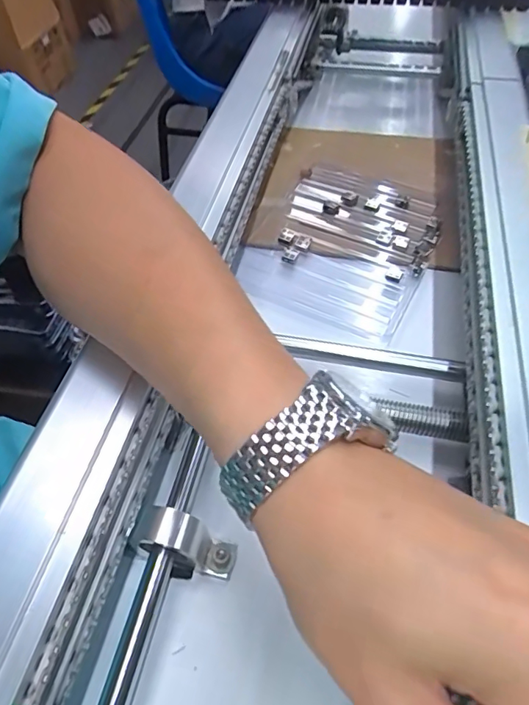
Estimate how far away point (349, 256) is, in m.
0.474
